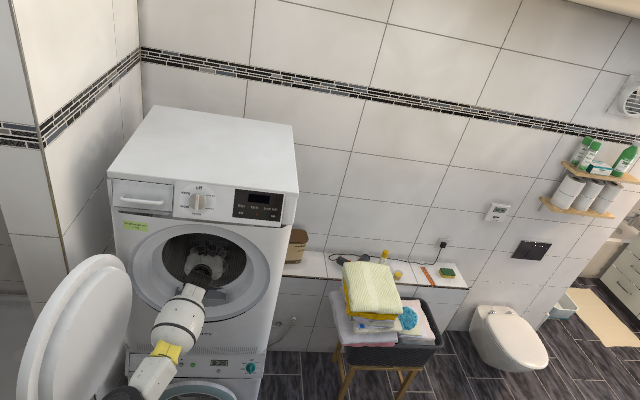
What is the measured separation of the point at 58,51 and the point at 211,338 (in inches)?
45.26

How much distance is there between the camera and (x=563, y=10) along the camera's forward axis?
1.798 m

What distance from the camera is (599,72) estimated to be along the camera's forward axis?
199.6cm

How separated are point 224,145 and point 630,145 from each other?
7.848ft

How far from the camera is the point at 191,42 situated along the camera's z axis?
67.20 inches

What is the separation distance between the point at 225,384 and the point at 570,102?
2.308 metres

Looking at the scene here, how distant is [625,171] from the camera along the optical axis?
2228 mm

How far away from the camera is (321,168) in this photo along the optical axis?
214.6cm

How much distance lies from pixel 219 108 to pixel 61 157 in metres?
0.896

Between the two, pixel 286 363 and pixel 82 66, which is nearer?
pixel 82 66

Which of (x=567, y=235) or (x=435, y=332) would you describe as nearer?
(x=435, y=332)

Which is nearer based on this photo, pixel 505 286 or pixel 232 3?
pixel 232 3

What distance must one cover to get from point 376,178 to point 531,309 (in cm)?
194.5

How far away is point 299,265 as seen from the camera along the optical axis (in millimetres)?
2351

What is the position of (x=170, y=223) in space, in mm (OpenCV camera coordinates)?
(-485, 76, 1228)

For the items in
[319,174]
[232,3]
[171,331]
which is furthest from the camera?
[319,174]

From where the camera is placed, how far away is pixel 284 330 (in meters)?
2.539

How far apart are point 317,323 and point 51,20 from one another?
2.135 metres

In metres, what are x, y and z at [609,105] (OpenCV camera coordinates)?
(1.615, -0.527, 2.112)

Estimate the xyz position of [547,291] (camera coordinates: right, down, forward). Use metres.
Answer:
(1.797, 0.723, 2.990)

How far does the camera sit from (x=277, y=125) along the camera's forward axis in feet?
5.578

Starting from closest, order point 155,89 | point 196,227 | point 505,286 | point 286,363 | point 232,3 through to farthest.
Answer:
point 196,227, point 232,3, point 155,89, point 286,363, point 505,286

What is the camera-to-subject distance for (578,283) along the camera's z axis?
407.1cm
